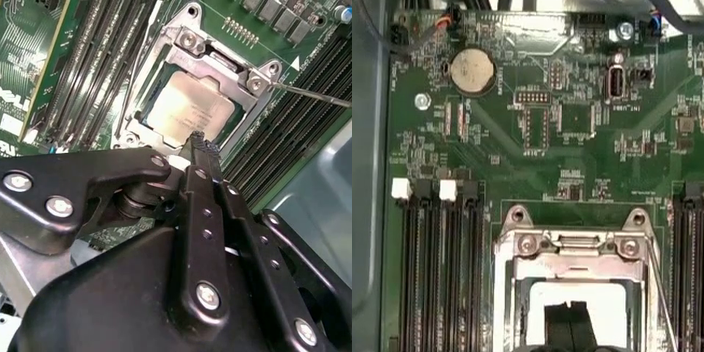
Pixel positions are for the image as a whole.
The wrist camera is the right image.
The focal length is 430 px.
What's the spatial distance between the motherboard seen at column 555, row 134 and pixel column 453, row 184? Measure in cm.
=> 5 cm.
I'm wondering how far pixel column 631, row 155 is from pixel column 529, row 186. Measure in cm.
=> 5 cm.
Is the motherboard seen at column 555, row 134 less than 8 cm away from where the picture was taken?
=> No.
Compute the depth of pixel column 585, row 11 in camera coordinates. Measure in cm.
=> 19 cm.
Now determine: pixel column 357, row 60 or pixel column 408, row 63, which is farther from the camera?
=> Pixel column 408, row 63.
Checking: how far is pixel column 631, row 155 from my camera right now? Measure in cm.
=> 20 cm.
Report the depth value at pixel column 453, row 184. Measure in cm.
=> 18 cm.
